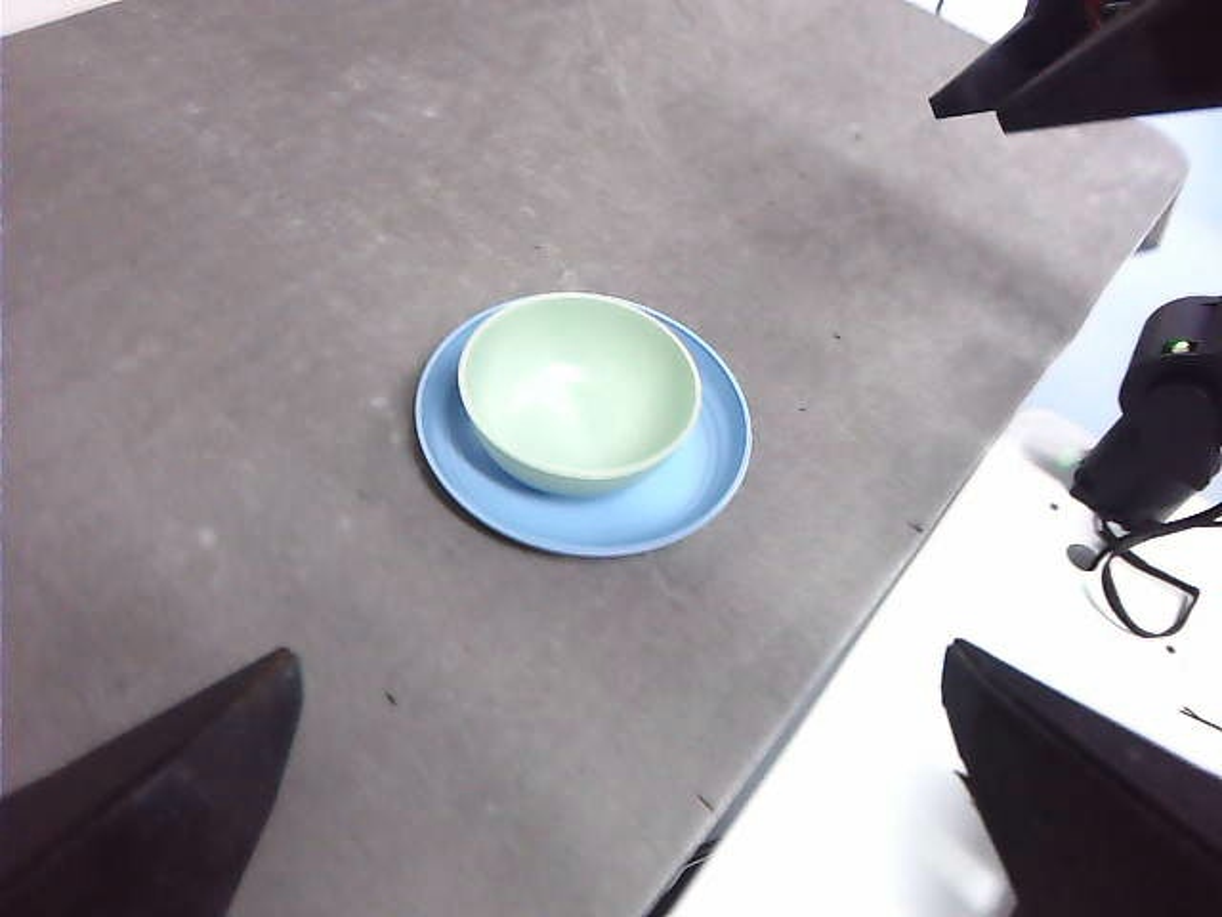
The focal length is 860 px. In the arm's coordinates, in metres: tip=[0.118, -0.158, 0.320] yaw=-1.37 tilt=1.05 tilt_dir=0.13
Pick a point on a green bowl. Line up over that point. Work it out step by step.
Green bowl: pixel (579, 390)
Spot straight below the gripper: below the picture
Error right in the picture ≈ 0.003 m
Error up in the picture ≈ 0.329 m
Picture right, in the arm's axes = (cos(yaw), sin(yaw)) = (cos(-1.37), sin(-1.37)) = (0.199, -0.980)
Picture up, in the arm's axes = (-sin(yaw), cos(yaw)) = (0.980, 0.199)
Move = error right × picture right + error up × picture up = 0.003 × (0.199, -0.980) + 0.329 × (0.980, 0.199) = (0.323, 0.063) m
Goal = tip + move = (0.118, -0.158) + (0.323, 0.063) = (0.441, -0.095) m
Length of the move = √(0.323² + 0.063²) = 0.329 m
Lined up to begin with (within 0.02 m)? 0.329 ≥ 0.02, so no
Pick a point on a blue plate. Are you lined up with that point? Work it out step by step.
Blue plate: pixel (690, 488)
Spot straight below the gripper: below the picture
Error right in the picture ≈ 0.071 m
Error up in the picture ≈ 0.259 m
Picture right, in the arm's axes = (cos(yaw), sin(yaw)) = (cos(-1.37), sin(-1.37)) = (0.199, -0.980)
Picture up, in the arm's axes = (-sin(yaw), cos(yaw)) = (0.980, 0.199)
Move = error right × picture right + error up × picture up = 0.071 × (0.199, -0.980) + 0.259 × (0.980, 0.199) = (0.268, -0.018) m
Goal = tip + move = (0.118, -0.158) + (0.268, -0.018) = (0.386, -0.176) m
Length of the move = √(0.268² + (-0.018)²) = 0.269 m
Lined up (within 0.02 m)? 0.269 ≥ 0.02, so no
